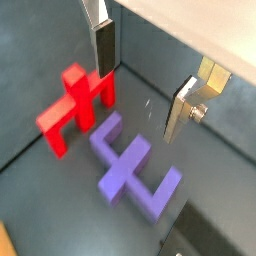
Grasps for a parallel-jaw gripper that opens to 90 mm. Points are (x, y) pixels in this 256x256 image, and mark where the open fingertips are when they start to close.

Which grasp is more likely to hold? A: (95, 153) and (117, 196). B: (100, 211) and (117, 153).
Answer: B

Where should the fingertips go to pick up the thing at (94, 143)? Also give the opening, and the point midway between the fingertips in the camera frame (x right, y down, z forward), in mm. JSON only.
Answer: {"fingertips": [[123, 148], [148, 174]], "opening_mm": 61, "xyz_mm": [19, 44, 292]}

